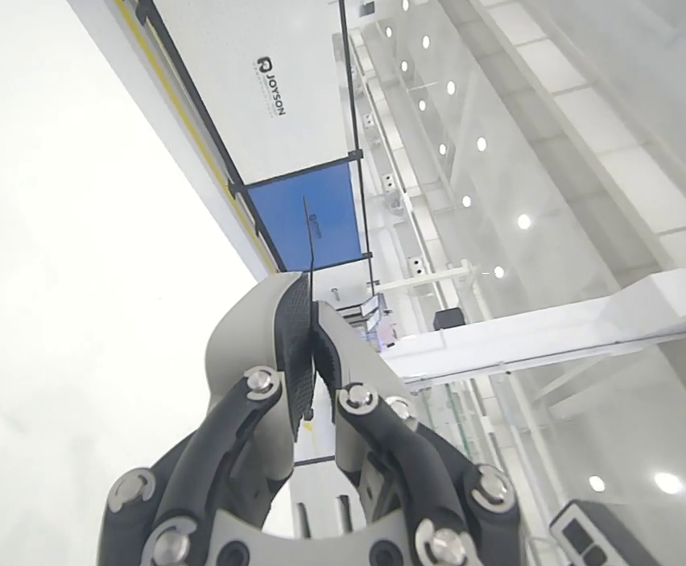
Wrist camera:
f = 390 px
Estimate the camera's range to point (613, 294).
3.8 m.
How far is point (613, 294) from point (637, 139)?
1.5 m.
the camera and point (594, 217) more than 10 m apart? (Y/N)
N.
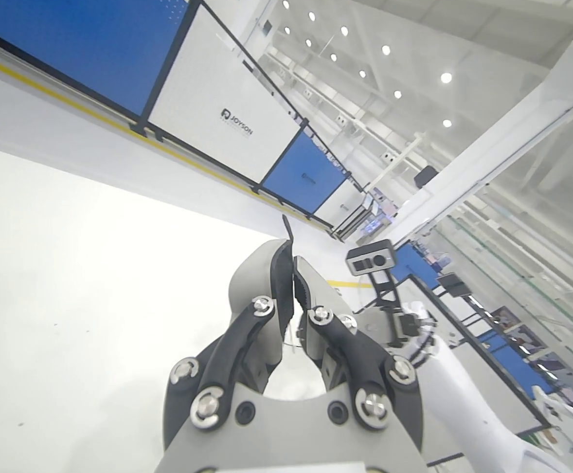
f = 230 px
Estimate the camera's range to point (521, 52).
2.8 m.
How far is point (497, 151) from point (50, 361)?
4.1 m.
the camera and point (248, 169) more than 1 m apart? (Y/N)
Y.
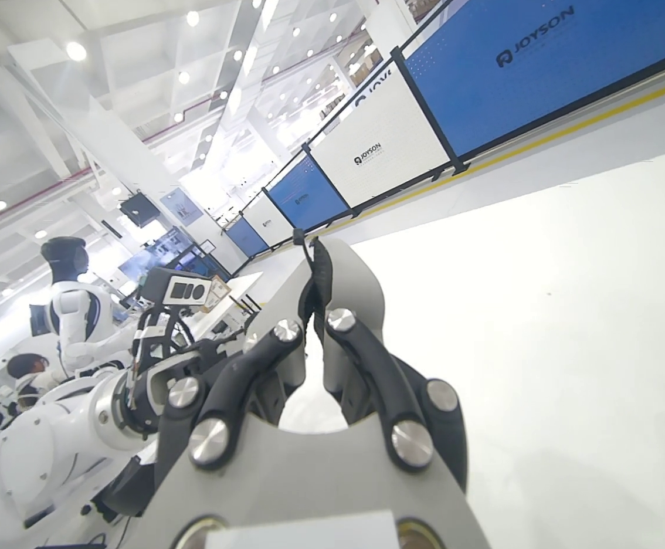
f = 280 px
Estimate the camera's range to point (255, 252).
4.8 m.
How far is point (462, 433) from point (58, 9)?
6.4 m.
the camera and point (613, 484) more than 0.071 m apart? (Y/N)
Y.
